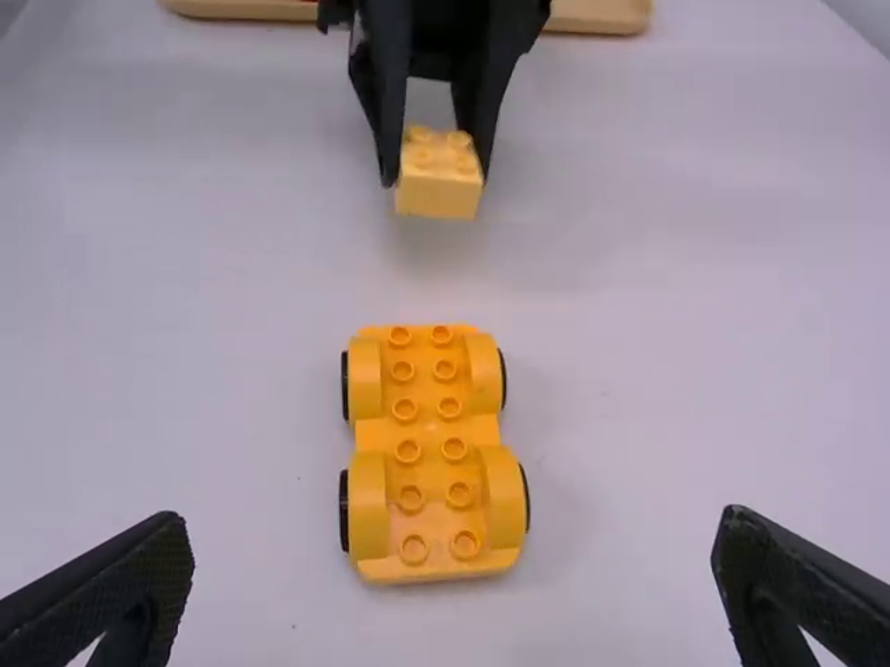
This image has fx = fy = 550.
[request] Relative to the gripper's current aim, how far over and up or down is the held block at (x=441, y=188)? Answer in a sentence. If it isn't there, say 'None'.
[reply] Adjust 0.1 inches left and 1.3 inches up.
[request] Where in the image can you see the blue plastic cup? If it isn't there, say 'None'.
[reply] None
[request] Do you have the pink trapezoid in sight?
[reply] No.
